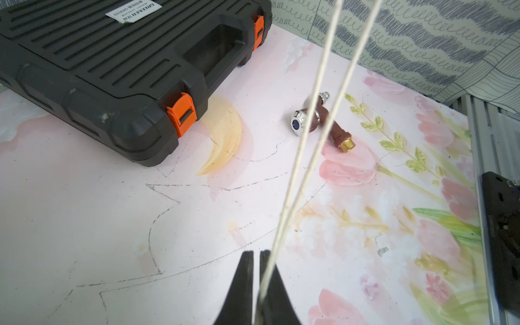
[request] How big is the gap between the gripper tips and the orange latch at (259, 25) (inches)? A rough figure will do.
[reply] 14 inches
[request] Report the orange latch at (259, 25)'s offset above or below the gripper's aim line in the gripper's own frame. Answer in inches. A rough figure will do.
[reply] up 6 inches
